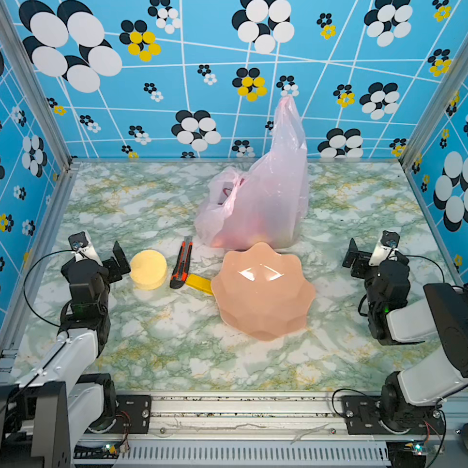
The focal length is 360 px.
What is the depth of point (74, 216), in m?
1.087
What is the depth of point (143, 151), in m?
1.243
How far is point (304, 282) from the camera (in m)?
0.895
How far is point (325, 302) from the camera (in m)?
0.916
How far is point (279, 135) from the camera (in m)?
0.841
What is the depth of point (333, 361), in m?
0.821
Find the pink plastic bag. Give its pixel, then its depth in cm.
(262, 203), 90.1 cm
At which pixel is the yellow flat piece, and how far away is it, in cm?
(196, 282), 93.8 cm
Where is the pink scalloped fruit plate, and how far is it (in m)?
(261, 292), 0.927 m
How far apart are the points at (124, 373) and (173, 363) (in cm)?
11.1
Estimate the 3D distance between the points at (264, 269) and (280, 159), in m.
0.300
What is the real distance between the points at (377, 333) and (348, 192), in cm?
52.7
